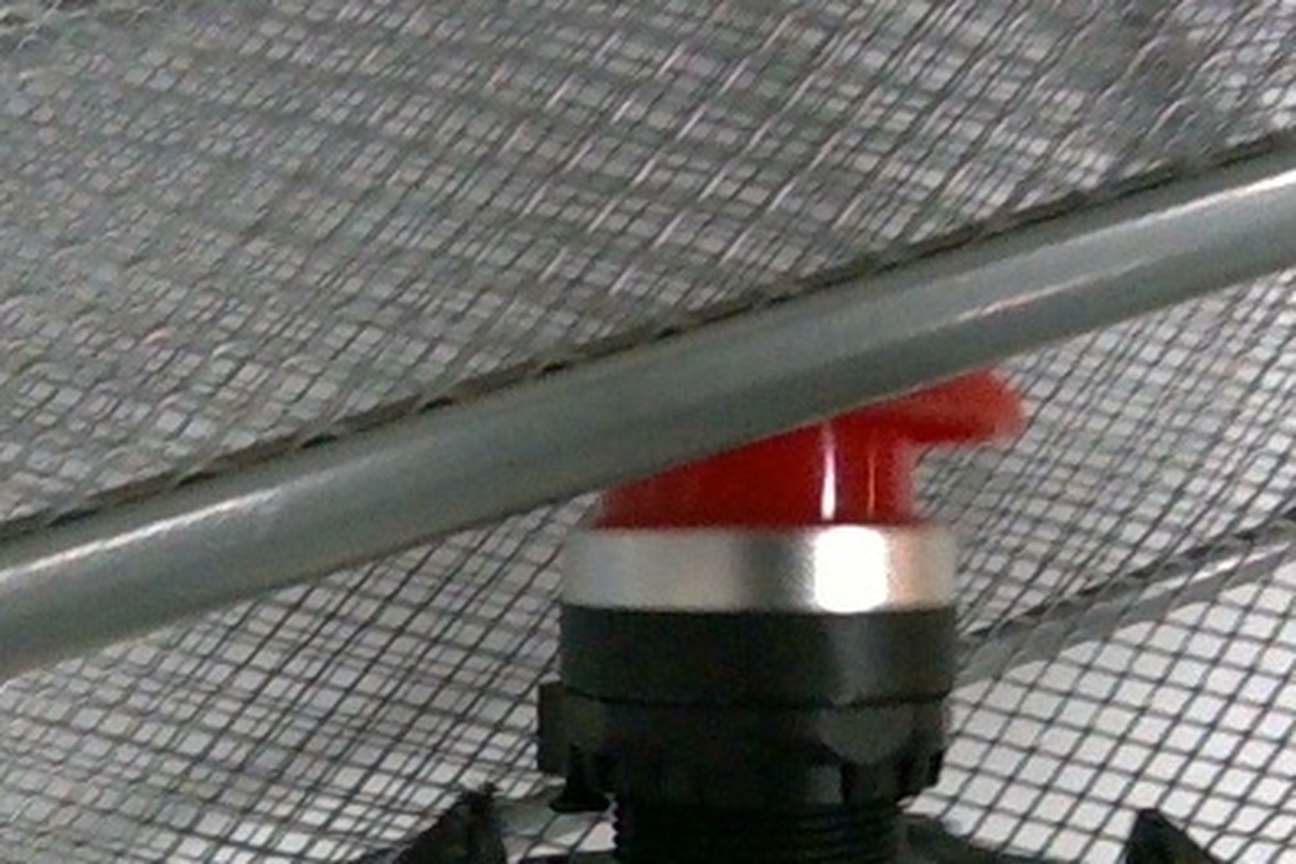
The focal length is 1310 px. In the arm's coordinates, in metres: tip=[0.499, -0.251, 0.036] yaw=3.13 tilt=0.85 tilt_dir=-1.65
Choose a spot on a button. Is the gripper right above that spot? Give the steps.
Button: at (764, 708)
Where the gripper would land: (787, 801)
Gap right in the image ≈ -0.004 m
Gap up in the image ≈ 0.004 m
Image right, in the arm's axes = (cos(yaw), sin(yaw)) = (cos(3.13), sin(3.13)) = (-1.000, 0.012)
Image up, in the arm's axes = (-sin(yaw), cos(yaw)) = (-0.012, -1.000)
Move = gap right × image right + gap up × image up = -0.004 × (-1.000, 0.012) + 0.004 × (-0.012, -1.000) = (0.004, -0.004) m
New position = tip + move = (0.499, -0.251) + (0.004, -0.004) = (0.503, -0.255) m
Length of the move = √(0.004² + (-0.004)²) = 0.006 m
Lined up (within 0.02 m)? 0.006 < 0.02, so yes
